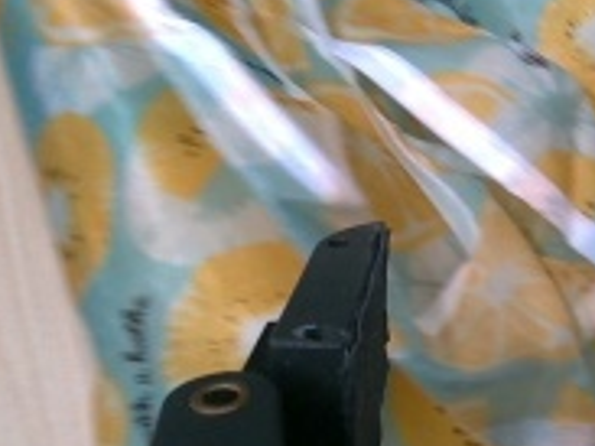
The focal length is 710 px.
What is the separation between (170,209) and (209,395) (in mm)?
87

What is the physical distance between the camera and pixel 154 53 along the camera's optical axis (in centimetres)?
17.6

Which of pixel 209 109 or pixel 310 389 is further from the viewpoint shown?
pixel 209 109

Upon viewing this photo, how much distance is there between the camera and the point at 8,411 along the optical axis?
0.729 feet

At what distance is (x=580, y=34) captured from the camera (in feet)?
0.667

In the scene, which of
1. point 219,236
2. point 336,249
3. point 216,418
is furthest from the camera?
point 219,236

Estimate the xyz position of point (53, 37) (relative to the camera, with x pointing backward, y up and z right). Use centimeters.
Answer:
(-18.8, 4.5, -5.8)

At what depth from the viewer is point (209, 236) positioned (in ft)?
0.483

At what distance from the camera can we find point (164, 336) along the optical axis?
0.457ft

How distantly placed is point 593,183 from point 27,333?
0.173m

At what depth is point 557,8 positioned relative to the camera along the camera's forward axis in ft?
0.688

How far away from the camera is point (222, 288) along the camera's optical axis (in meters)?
0.134

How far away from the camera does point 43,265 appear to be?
0.802ft

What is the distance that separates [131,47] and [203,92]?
0.023m

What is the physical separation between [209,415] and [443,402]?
0.087m

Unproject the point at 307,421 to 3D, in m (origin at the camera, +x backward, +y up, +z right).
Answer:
(-0.073, -0.020, 0.001)
